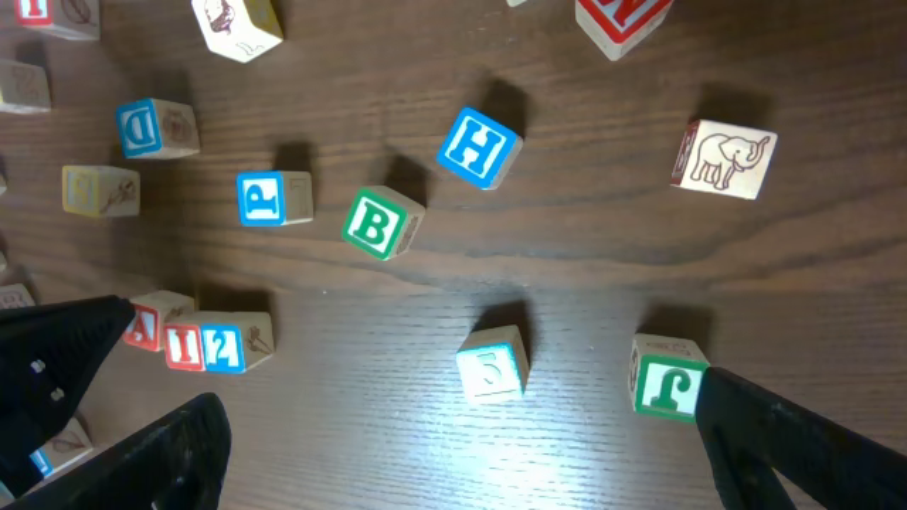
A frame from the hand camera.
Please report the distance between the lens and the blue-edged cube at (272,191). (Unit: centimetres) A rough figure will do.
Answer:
25
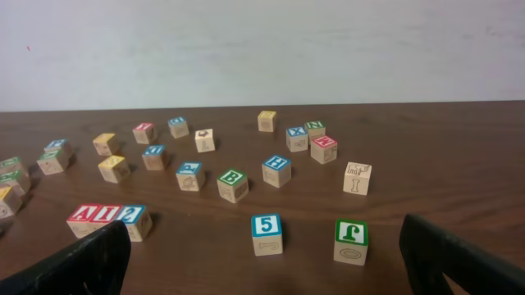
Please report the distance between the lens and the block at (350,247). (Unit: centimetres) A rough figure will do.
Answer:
25
